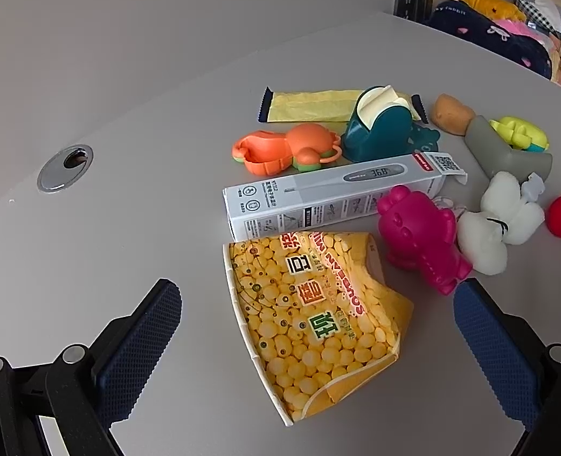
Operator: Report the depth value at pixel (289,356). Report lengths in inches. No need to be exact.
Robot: 6 inches from the camera.
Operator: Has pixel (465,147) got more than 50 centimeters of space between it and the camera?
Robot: nope
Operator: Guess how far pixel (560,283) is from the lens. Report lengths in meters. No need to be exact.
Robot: Close to 0.17 meters.
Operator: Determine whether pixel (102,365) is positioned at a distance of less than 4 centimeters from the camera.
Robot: nope
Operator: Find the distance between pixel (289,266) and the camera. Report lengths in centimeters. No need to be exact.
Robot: Somewhere near 17 centimeters.
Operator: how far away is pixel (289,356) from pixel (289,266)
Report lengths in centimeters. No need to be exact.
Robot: About 5 centimeters, straight-line.
